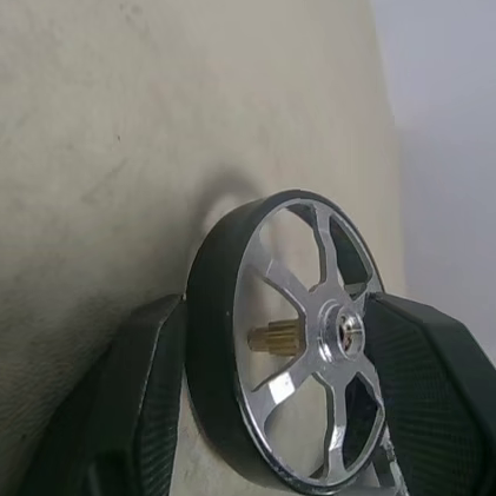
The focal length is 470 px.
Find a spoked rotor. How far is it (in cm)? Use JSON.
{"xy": [283, 387], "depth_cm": 11.1}
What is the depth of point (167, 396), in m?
0.080
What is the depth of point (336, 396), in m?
0.124
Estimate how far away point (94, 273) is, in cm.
8.7
